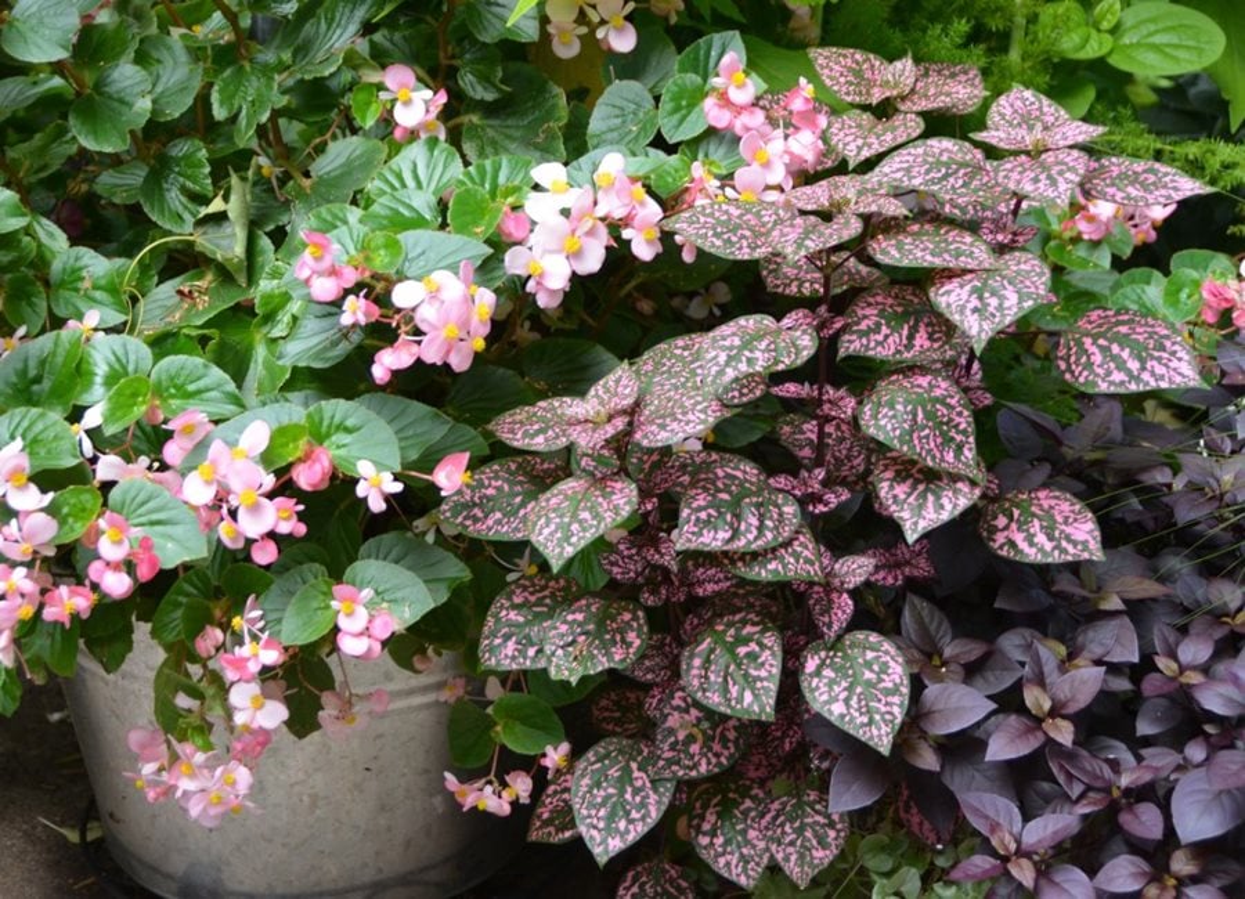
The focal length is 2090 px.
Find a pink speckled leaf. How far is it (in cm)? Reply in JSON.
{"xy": [1125, 354], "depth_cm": 107.8}
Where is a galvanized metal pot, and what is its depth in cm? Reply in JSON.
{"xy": [298, 800], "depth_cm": 126.5}
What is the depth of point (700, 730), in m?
1.136
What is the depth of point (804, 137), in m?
1.188
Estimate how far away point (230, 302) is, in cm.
121.9
